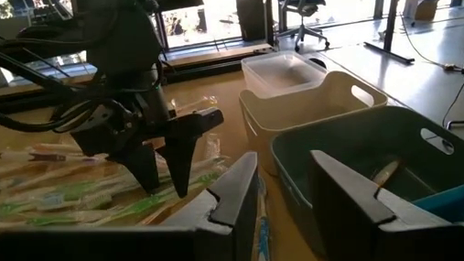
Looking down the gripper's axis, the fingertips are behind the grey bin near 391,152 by 275 millimeters.
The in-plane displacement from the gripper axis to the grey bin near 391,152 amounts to 174 millimeters to the right and 146 millimeters down.
